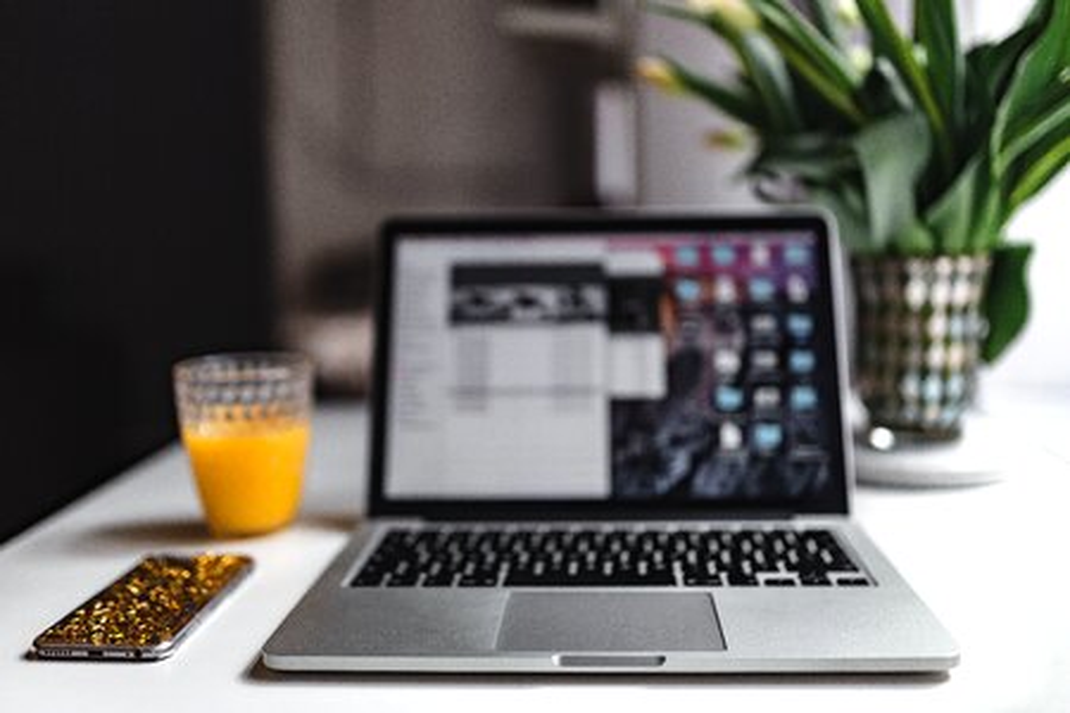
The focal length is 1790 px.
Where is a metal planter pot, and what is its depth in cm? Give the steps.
Location: (919, 341)
Opposite edges: (914, 440), (923, 257)
Size in the image = √((923 − 914)² + (440 − 257)²) = 183 px
Physical size ≈ 12.2 cm
Depth = focal length × physical size ÷ size in the image = 1790 × 12.2 ÷ 183 = 119.3 cm
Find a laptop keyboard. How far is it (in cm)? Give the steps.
Location: (609, 559)
Opposite edges: (367, 559), (857, 564)
Size in the image = √((857 − 367)² + (564 − 559)²) = 490 px
Physical size ≈ 27.7 cm
Depth = focal length × physical size ÷ size in the image = 1790 × 27.7 ÷ 490 = 101.2 cm
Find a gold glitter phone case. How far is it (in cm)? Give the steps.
Location: (146, 609)
Opposite edges: (36, 654), (250, 559)
Size in the image = √((250 − 36)² + (654 − 559)²) = 234 px
Physical size ≈ 12.4 cm
Depth = focal length × physical size ÷ size in the image = 1790 × 12.4 ÷ 234 = 94.9 cm
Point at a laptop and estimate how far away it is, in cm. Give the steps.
Location: (609, 459)
Opposite edges: (372, 464), (847, 459)
Size in the image = √((847 − 372)² + (464 − 459)²) = 475 px
Physical size ≈ 29.5 cm
Depth = focal length × physical size ÷ size in the image = 1790 × 29.5 ÷ 475 = 111.2 cm
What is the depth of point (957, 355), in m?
1.186
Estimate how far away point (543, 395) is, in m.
1.133
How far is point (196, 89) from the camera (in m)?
1.371
